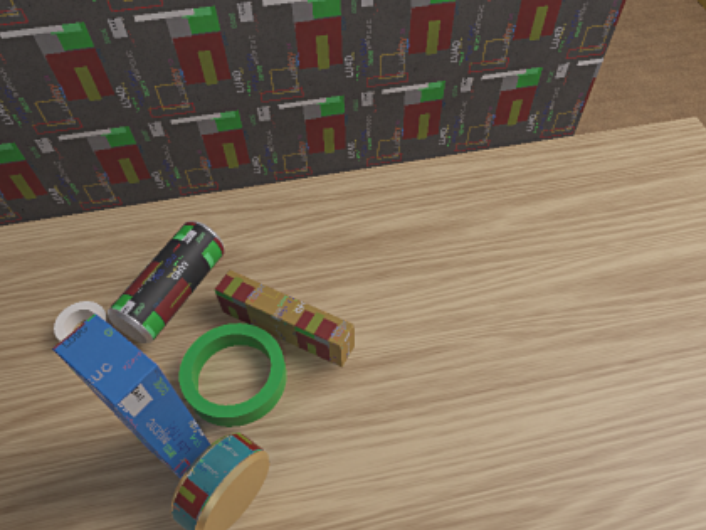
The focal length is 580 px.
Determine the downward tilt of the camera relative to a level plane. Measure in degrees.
54
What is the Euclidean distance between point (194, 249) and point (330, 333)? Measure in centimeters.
17.6
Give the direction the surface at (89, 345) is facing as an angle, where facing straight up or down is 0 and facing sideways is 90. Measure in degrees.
0
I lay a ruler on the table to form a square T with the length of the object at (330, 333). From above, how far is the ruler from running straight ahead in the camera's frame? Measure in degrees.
28
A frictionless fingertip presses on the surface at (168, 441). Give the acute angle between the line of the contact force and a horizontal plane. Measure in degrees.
0
